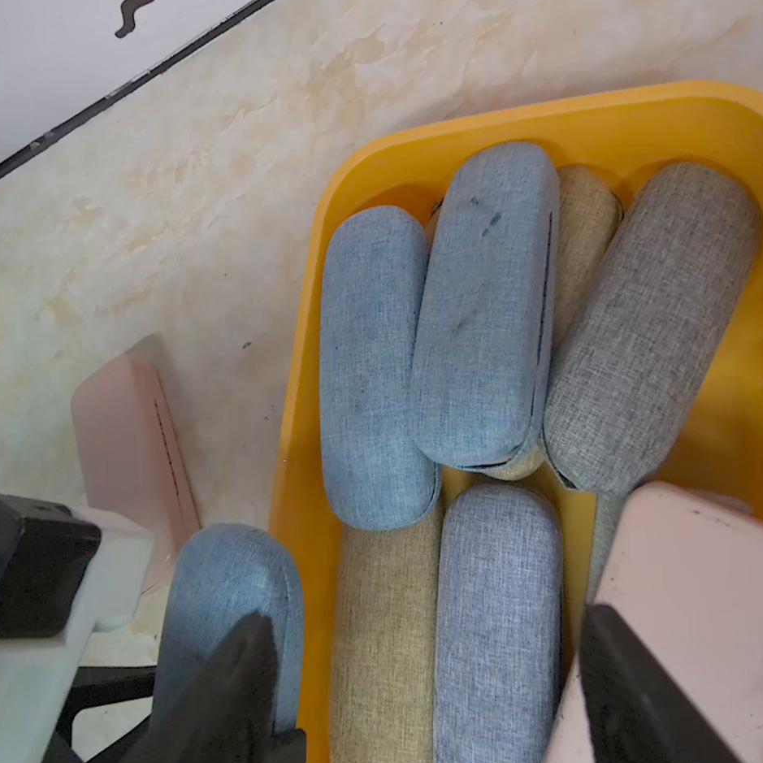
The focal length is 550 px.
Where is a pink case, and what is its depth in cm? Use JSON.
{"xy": [129, 449], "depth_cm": 41.0}
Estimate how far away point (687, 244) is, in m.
0.258
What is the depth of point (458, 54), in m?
0.409
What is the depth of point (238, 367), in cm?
42.6
